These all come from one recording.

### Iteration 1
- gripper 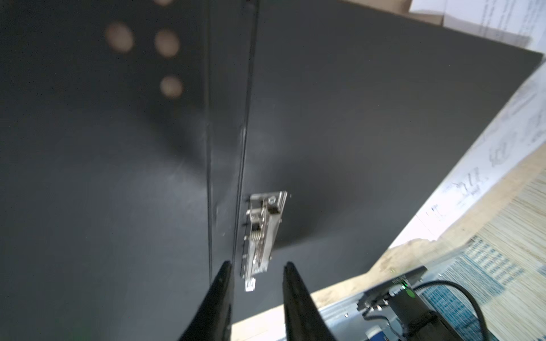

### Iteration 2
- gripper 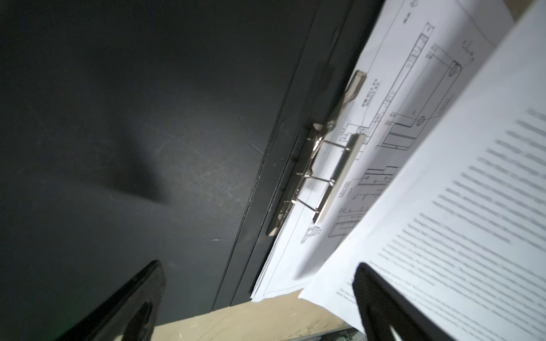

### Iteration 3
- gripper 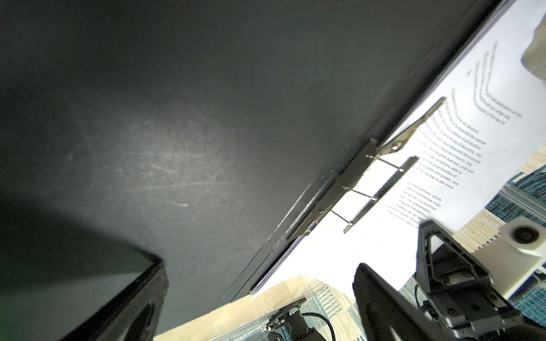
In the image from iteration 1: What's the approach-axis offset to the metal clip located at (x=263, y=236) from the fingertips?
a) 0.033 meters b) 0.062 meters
b
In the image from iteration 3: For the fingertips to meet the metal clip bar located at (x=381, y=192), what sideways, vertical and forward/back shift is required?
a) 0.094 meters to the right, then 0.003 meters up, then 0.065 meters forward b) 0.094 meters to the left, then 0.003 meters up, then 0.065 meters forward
a
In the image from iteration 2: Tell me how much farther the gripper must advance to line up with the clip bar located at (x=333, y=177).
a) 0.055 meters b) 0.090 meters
a
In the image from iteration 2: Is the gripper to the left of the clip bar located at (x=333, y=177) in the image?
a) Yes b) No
a
